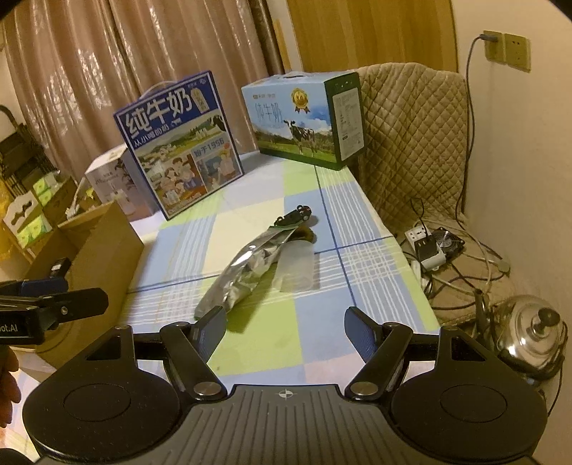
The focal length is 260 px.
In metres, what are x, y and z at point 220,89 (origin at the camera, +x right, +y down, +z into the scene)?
(-0.379, -0.919, 1.323)

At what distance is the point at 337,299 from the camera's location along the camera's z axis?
1.118 feet

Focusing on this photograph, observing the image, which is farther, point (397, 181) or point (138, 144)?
point (397, 181)

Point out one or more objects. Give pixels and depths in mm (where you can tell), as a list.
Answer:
- small black toy car (297, 215): 452 mm
- quilted chair (411, 143): 691 mm
- crinkled silver foil pouch (243, 272): 347 mm
- kettle (533, 329)
- small translucent plastic bottle (295, 267): 400 mm

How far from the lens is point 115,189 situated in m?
0.558

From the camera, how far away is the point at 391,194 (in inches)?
30.80

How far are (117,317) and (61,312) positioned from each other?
0.321 meters

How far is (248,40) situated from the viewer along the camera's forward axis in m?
1.089

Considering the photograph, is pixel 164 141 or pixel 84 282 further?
pixel 164 141

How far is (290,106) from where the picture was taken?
53.5 cm

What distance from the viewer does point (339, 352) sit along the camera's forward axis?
0.285 meters

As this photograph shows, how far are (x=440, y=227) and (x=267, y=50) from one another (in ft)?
4.048

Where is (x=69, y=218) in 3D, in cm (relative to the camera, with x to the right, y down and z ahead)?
(-110.1, -15.0, 102.8)

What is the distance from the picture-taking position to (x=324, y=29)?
1.726 feet

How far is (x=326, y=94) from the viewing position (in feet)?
1.477

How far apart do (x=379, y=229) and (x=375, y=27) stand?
590mm

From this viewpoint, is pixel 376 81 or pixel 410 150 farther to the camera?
pixel 410 150

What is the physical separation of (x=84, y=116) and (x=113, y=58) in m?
0.470
